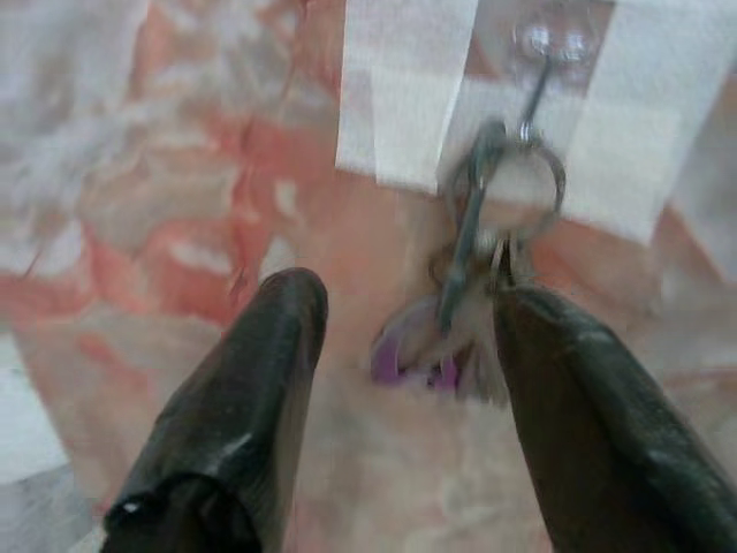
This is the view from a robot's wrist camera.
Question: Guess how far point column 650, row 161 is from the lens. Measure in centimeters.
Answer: 13.6

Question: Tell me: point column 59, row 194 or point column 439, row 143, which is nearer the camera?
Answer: point column 439, row 143

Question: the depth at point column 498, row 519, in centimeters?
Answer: 26.0

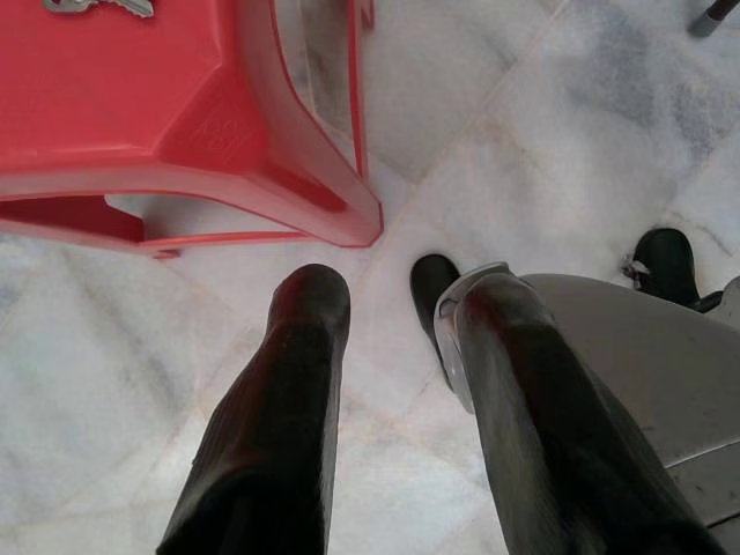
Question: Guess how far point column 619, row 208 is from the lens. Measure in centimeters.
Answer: 61.3

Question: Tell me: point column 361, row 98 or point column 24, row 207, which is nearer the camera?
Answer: point column 24, row 207

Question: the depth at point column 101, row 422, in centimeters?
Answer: 68.7

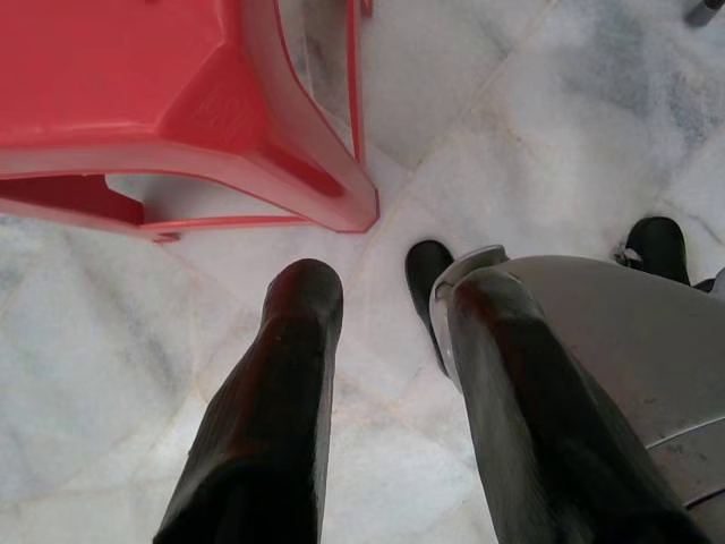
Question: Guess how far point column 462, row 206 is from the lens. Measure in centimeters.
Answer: 61.9

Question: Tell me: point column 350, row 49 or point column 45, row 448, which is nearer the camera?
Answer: point column 350, row 49

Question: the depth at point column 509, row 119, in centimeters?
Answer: 60.6

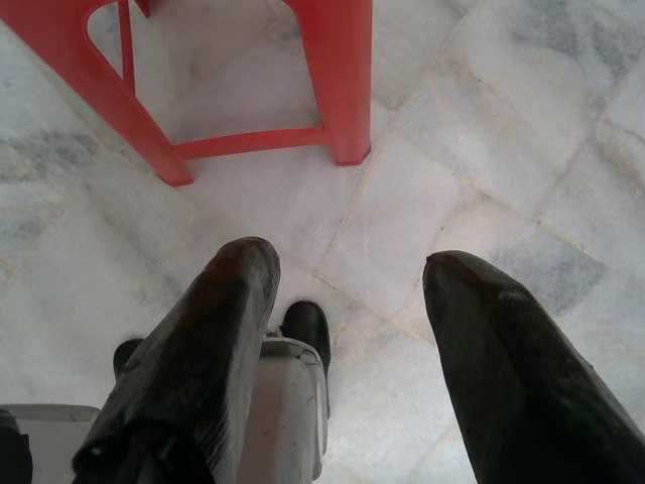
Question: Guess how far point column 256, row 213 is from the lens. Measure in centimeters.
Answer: 63.8

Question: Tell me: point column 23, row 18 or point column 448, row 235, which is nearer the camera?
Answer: point column 23, row 18

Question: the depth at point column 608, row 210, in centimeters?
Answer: 63.4

